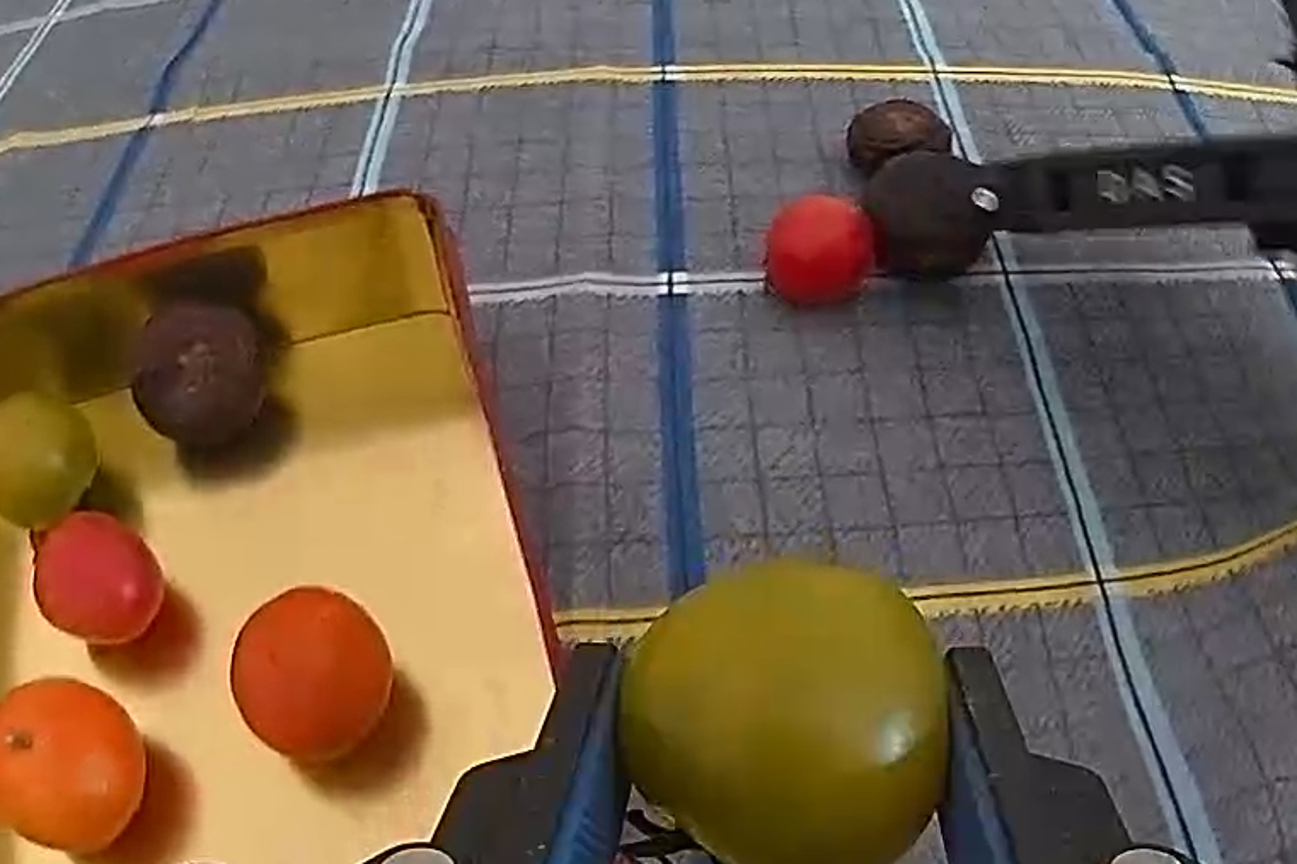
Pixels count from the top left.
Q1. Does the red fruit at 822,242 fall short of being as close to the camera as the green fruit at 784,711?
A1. yes

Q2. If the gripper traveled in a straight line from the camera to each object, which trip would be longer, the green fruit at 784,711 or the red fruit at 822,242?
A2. the red fruit

